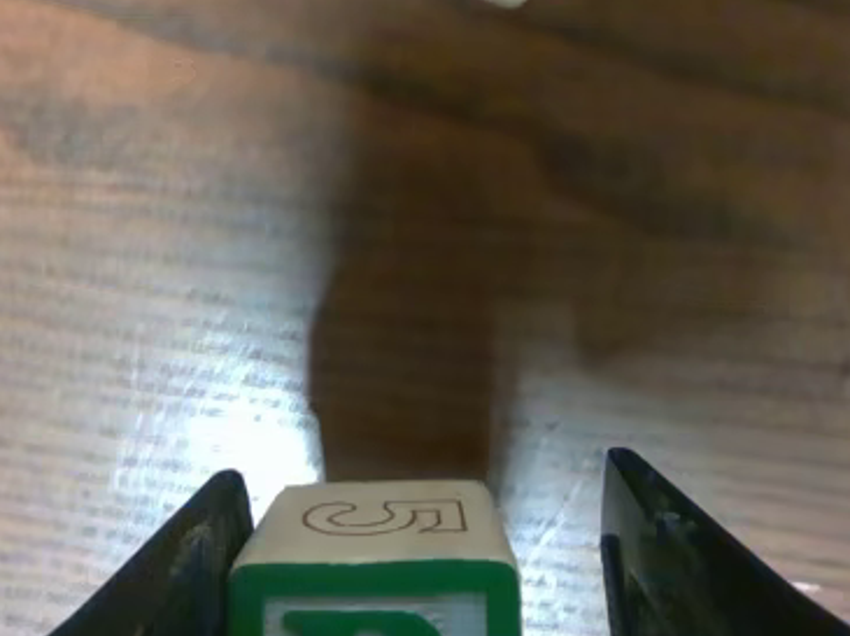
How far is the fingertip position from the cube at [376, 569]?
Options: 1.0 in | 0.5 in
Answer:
1.0 in
